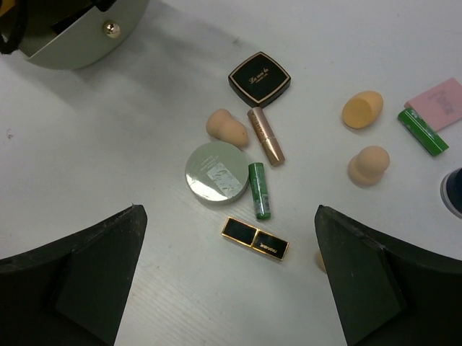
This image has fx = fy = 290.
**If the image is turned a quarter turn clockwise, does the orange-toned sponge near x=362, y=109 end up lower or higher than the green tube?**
Lower

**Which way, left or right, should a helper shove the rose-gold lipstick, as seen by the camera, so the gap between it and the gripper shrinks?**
Left

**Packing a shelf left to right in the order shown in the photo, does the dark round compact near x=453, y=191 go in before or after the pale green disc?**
After

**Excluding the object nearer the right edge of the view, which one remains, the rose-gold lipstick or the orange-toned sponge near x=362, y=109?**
The rose-gold lipstick

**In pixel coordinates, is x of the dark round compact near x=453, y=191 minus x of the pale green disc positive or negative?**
Positive

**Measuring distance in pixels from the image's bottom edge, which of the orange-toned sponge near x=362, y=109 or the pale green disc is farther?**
The orange-toned sponge

